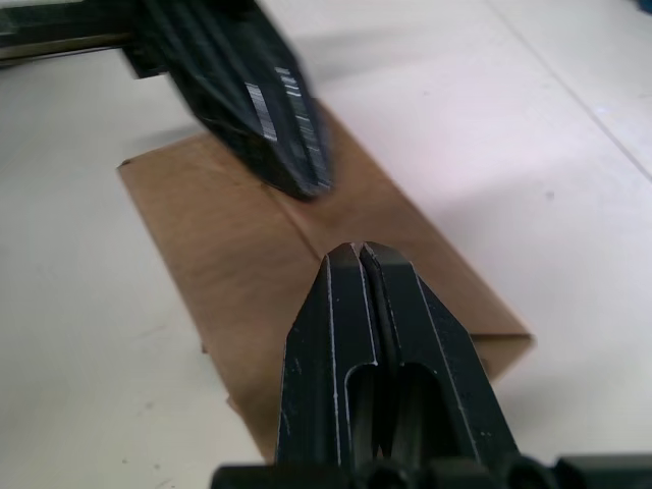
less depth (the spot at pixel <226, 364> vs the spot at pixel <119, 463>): the spot at pixel <226, 364>
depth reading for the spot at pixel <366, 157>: 0.134m
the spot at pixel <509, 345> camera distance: 0.100m
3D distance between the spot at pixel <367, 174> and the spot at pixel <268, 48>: 0.048m
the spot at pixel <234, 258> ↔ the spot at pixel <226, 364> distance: 0.028m
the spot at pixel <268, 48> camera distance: 0.109m
